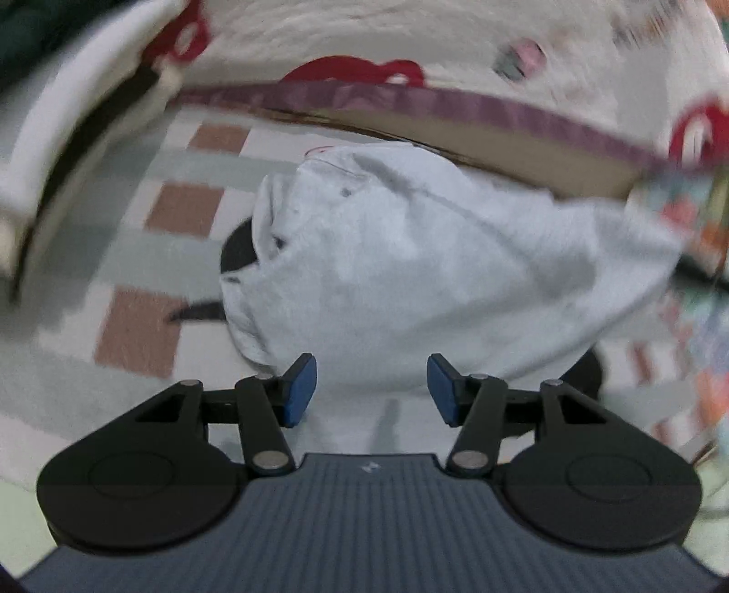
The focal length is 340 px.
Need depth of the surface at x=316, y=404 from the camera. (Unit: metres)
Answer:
about 0.22m
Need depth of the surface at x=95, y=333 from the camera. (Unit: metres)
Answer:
about 0.20m
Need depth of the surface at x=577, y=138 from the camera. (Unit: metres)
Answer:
about 0.42m
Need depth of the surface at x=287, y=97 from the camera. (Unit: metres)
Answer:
about 0.41m
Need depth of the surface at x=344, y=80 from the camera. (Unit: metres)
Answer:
about 0.39m
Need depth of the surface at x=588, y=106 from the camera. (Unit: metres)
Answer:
about 0.38m
